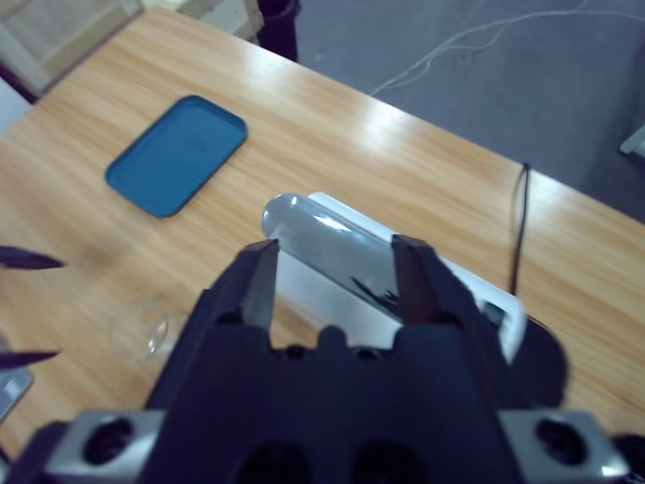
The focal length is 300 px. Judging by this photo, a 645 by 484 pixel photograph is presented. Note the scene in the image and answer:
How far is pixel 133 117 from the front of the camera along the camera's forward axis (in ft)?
1.860

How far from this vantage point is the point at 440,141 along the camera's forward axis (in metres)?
0.519

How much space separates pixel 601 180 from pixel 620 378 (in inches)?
53.26

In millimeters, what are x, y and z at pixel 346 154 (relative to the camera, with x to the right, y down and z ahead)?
(27, -175, 517)

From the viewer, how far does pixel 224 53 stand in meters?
0.612

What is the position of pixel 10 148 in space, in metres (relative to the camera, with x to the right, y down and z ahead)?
(-0.628, -0.211, 0.561)

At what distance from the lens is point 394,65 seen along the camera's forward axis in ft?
5.366

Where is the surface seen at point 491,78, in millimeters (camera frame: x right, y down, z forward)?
(847, -941, 1567)

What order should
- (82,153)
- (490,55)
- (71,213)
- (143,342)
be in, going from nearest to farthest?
1. (143,342)
2. (71,213)
3. (82,153)
4. (490,55)

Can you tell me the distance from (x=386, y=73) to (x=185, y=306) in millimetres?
1668

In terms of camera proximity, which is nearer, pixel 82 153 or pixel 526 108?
pixel 82 153

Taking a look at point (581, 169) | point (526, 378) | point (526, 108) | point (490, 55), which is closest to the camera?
point (526, 378)

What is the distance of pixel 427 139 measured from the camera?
522mm

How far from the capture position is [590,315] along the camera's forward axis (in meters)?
0.412

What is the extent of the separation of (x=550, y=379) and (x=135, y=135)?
0.700 meters

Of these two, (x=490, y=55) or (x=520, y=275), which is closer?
(x=520, y=275)

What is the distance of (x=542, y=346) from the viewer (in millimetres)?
245

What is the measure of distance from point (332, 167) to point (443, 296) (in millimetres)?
460

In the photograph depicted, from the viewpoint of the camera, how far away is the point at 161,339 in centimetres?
42.7

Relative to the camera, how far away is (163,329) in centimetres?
43.1

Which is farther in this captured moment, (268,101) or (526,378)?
(268,101)

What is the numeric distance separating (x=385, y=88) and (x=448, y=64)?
38.9 cm

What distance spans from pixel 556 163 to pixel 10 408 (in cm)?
189.0
